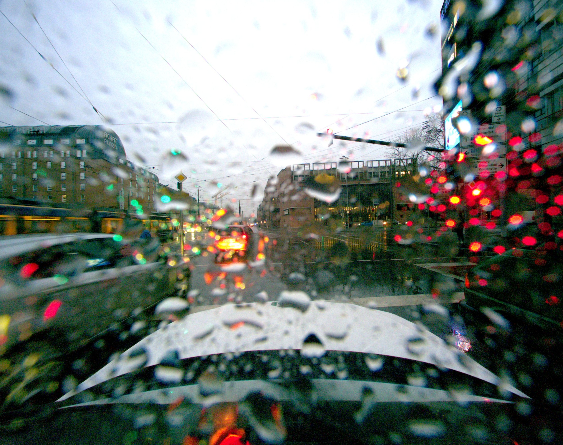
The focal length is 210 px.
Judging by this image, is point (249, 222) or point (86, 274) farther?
point (249, 222)

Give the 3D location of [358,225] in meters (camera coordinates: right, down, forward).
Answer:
(14.40, 0.85, 41.24)

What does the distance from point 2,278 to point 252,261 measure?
7981mm

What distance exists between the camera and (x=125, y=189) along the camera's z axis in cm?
6206

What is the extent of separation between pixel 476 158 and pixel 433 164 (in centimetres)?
204

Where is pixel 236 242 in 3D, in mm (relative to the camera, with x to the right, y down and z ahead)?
(-2221, 951, 9522)

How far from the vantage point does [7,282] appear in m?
1.81

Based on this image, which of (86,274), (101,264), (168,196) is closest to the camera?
(86,274)

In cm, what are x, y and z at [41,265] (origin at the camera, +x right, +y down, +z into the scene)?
(-264, 47, 228)

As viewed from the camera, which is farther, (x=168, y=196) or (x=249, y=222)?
(x=168, y=196)

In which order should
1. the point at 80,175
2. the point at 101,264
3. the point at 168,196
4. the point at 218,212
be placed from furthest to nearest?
the point at 80,175, the point at 168,196, the point at 218,212, the point at 101,264

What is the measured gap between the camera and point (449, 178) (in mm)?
12789

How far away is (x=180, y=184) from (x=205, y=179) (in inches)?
47.4

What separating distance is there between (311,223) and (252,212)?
189 ft

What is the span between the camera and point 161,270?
3614 mm

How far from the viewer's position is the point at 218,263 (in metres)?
9.31

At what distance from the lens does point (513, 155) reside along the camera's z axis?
11.3 m

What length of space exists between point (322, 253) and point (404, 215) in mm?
64167

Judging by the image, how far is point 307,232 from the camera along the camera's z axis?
33.3 meters

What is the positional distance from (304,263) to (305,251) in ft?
11.3

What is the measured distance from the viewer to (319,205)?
217ft

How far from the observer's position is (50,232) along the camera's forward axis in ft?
7.51
